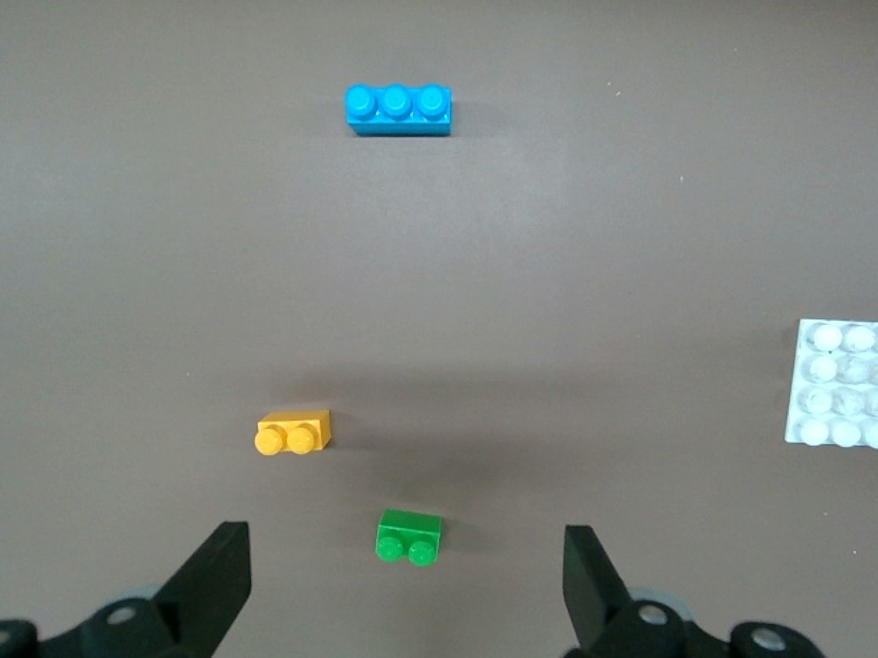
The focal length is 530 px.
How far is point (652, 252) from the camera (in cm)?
52.3
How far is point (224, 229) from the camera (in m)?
0.53
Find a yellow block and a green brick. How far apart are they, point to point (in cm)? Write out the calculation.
Yellow block: pixel (299, 432), depth ≈ 50.3 cm
Green brick: pixel (406, 533), depth ≈ 52.9 cm
Difference across the image ≈ 14.5 cm
Depth difference = 52.9 − 50.3 = 2.6 cm
Total distance = √(difference across the image² + depth difference²) = √(14.5² + 2.6²) = 14.7 cm
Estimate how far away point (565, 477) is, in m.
0.56
